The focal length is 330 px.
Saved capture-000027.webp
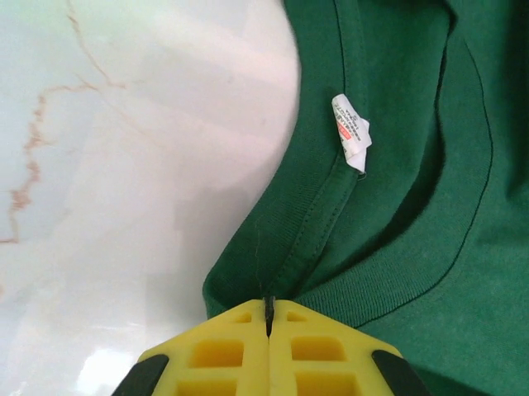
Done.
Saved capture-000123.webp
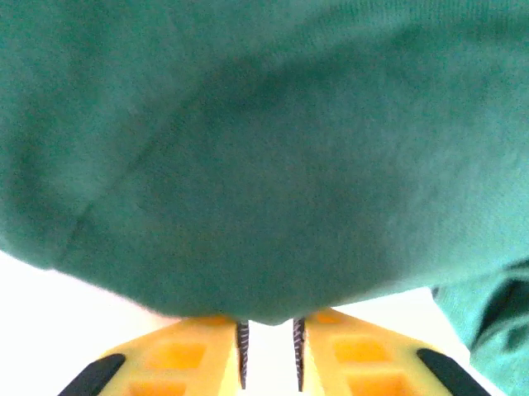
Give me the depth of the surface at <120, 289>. 7.8 centimetres.
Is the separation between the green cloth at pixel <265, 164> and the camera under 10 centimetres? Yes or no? Yes.
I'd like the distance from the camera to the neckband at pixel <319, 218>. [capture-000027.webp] 12.9 centimetres.
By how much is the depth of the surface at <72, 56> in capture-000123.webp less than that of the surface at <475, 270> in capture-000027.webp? 7.8 centimetres.
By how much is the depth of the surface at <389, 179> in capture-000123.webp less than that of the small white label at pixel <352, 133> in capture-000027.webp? 5.6 centimetres.
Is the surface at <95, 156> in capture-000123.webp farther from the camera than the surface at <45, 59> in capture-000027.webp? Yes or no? No.
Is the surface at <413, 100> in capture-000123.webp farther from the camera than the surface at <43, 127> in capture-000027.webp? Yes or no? No.
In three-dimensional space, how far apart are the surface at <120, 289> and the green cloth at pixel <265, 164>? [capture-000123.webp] 4.6 centimetres.
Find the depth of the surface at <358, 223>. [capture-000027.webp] 13.1 centimetres.
